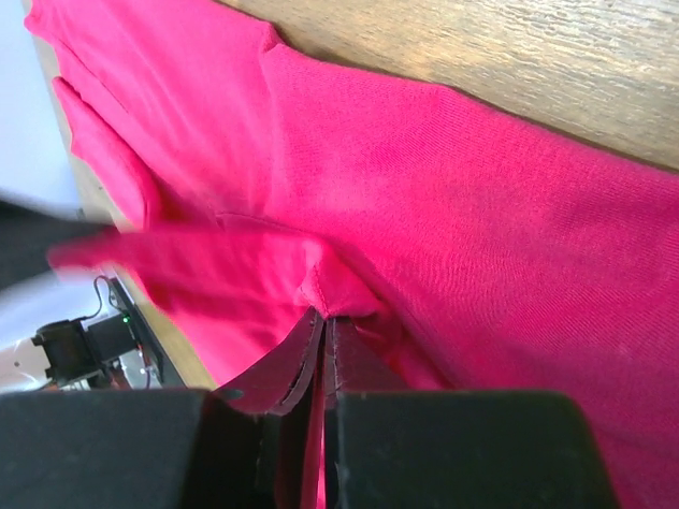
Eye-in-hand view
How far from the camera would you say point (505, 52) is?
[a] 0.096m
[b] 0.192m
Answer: a
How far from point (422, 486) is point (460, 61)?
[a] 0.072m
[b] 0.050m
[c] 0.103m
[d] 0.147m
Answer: c
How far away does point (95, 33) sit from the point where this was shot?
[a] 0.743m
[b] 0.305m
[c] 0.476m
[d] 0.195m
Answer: b
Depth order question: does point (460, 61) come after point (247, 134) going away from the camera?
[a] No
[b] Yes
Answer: a
